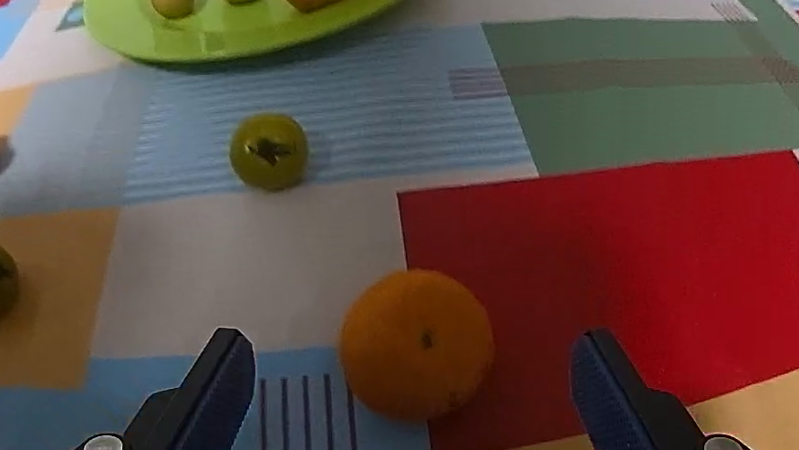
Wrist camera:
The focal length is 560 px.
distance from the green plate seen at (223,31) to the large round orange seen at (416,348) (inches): 8.3
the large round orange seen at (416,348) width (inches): 1.6
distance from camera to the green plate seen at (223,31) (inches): 10.8
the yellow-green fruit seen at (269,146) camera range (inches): 7.6
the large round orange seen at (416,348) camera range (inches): 5.2
